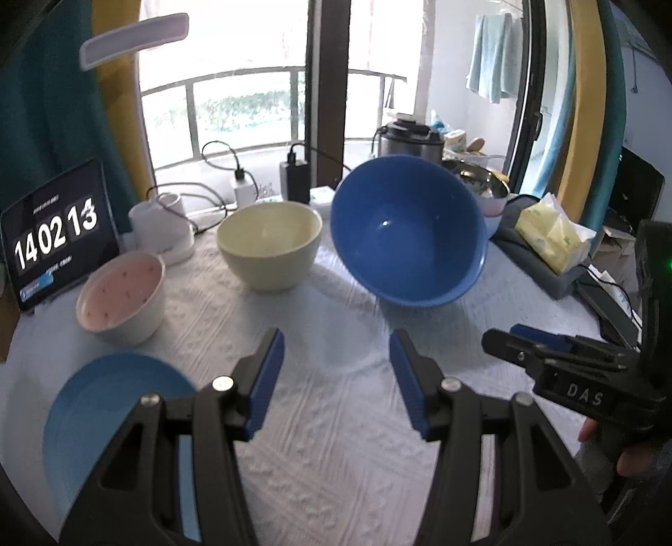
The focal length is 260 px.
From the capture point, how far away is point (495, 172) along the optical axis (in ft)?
1.626

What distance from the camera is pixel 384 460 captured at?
5.91 inches

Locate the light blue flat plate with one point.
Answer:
(109,411)

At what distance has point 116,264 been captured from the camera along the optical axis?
227 mm

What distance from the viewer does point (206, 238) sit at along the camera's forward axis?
36.2 cm

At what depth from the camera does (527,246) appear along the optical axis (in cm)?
32.8

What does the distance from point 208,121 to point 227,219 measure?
174.0cm

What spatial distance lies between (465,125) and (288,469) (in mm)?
2849

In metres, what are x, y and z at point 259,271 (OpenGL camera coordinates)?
(-0.072, -0.001, -0.241)

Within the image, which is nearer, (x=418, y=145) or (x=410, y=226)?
(x=418, y=145)

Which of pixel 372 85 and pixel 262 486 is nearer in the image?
pixel 262 486

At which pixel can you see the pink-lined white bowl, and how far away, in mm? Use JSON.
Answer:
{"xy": [122, 298], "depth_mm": 233}

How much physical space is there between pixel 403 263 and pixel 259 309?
0.565ft

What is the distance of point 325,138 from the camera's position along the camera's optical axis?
0.487 m

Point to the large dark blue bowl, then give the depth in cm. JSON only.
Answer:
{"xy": [409, 239], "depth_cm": 30.5}

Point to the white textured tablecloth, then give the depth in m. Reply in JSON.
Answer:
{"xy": [336, 420], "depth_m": 0.177}

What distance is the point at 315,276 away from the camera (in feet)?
1.006

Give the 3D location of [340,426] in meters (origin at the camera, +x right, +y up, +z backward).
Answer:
(0.005, -0.121, -0.173)

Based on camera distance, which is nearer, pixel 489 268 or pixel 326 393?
pixel 326 393

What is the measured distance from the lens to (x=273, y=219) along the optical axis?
0.317m

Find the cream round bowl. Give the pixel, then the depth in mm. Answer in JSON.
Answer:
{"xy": [269, 243], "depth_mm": 323}

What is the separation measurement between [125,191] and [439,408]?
0.470m
